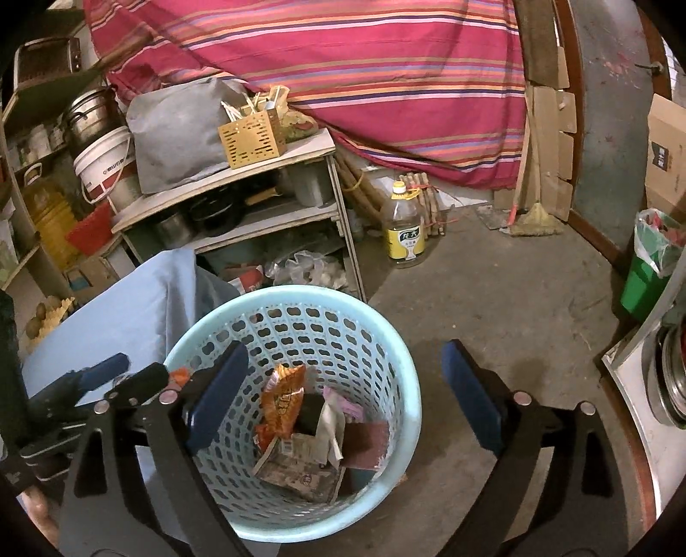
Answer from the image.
> what is distance of the pale blue basket at (409, 381) to the camera
Report lengths in inches.
7.0 inches.
> Looking at this photo, what's the depth of point (515, 247) in inches?
39.4 inches.
> What's the range from the camera to point (222, 242) in inches?
30.8 inches.
> Please tell me whether point (482, 238) or point (409, 299) is farther from the camera.
Point (482, 238).
